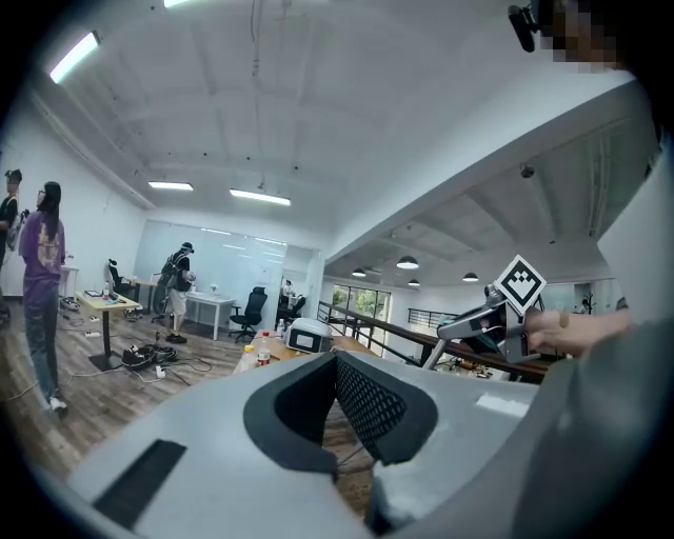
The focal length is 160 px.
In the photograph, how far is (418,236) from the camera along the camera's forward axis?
485.7 centimetres

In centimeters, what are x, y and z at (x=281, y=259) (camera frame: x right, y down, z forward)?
(-144.6, -30.0, 403.7)

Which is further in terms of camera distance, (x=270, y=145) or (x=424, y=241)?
(x=424, y=241)

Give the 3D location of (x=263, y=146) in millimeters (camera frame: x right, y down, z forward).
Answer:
(-1445, -2463, 2517)

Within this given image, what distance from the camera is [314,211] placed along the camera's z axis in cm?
432.8

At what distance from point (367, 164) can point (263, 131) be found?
1.980 m

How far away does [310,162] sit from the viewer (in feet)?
9.502

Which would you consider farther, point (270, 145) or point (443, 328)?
point (270, 145)

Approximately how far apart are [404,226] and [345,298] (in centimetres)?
394.4

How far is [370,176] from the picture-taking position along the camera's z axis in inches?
93.25

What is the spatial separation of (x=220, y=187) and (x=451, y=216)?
6.312 metres

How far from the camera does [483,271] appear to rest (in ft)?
15.452

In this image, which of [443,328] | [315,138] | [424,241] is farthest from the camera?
[424,241]

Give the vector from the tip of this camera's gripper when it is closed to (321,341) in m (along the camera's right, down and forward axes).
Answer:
(-0.119, 0.464, 0.993)

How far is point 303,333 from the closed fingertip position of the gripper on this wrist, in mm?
1115

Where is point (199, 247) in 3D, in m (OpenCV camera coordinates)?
(-3.526, -0.593, 3.328)

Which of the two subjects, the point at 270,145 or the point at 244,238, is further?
the point at 244,238

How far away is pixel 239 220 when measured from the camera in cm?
373.3

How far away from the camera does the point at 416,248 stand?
539.9 cm

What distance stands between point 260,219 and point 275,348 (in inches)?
149.28

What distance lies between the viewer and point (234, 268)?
3579 millimetres

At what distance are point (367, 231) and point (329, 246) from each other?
87.08 inches

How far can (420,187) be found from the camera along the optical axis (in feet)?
4.123

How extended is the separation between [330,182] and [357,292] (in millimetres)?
4737

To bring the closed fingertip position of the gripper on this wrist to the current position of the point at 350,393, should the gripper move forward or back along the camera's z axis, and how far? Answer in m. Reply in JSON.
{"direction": "back", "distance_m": 0.020}

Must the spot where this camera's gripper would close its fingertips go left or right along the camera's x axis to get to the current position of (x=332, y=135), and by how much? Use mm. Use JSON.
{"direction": "left", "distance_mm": 87}

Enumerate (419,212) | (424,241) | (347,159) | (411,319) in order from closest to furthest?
(419,212)
(347,159)
(424,241)
(411,319)
